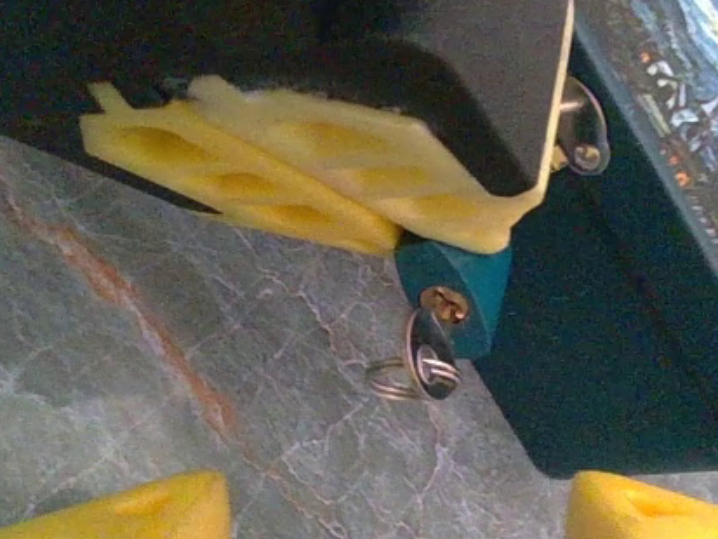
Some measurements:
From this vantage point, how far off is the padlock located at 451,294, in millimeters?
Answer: 106 millimeters.
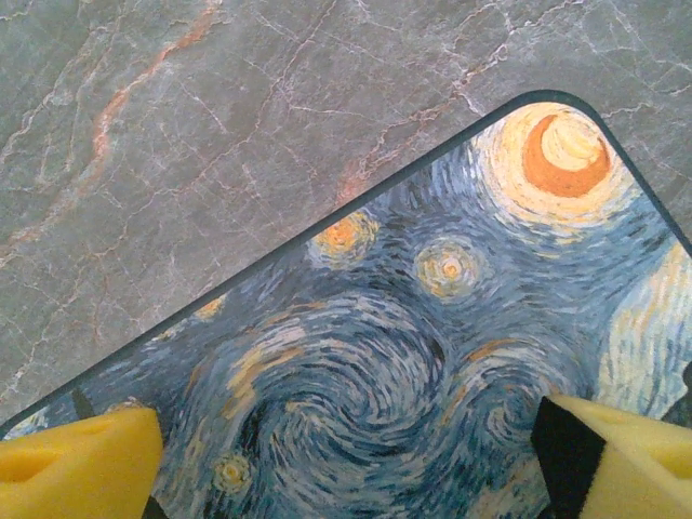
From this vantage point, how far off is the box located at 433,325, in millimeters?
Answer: 98 millimeters.
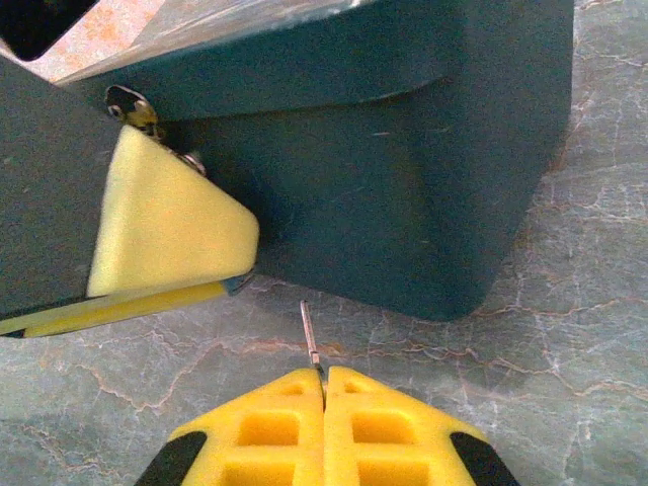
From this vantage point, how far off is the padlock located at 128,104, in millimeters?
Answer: 103 millimeters.
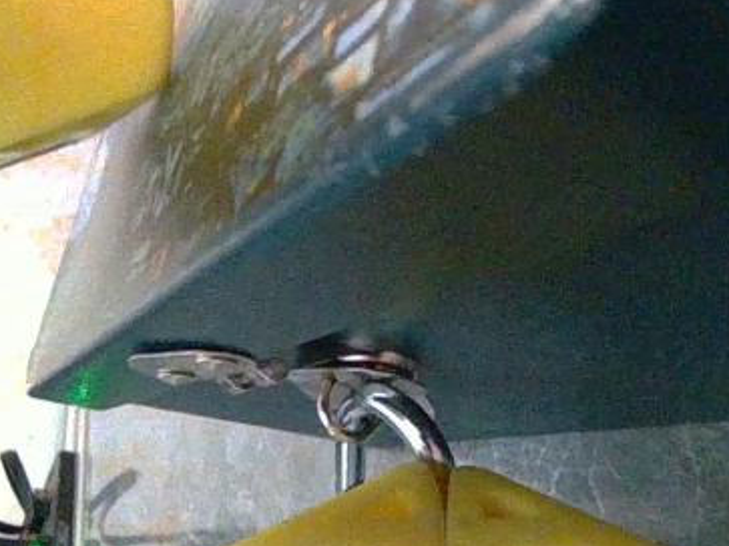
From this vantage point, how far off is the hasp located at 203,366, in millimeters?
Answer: 101 millimeters.
